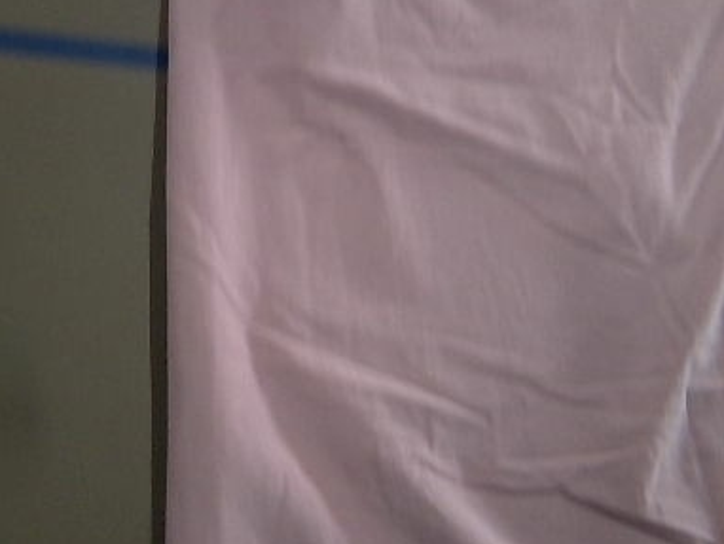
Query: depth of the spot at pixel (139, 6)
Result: 31.5 cm.
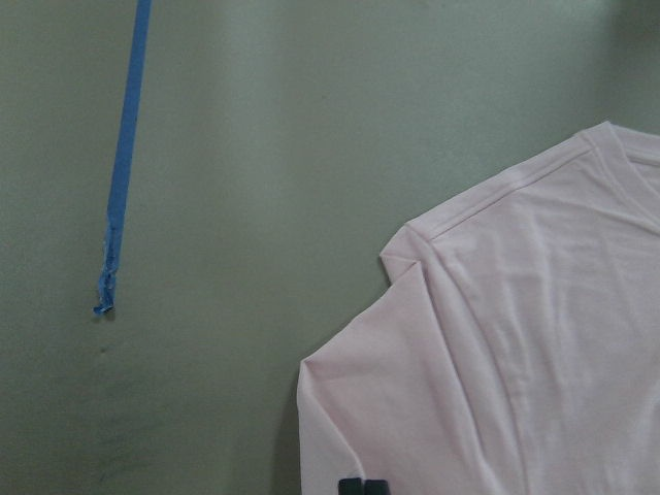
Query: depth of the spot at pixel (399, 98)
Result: 31.1 cm.
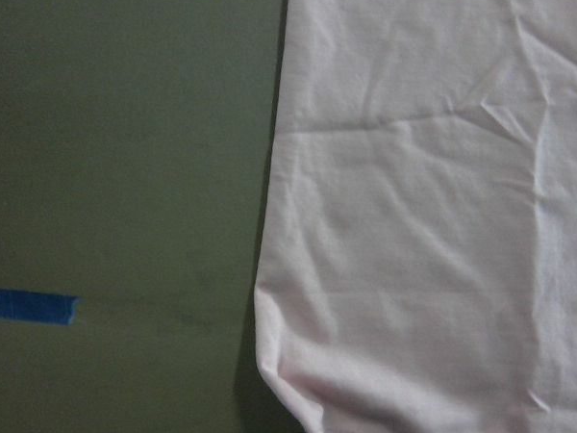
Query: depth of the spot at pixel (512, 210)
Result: 17.4 cm.
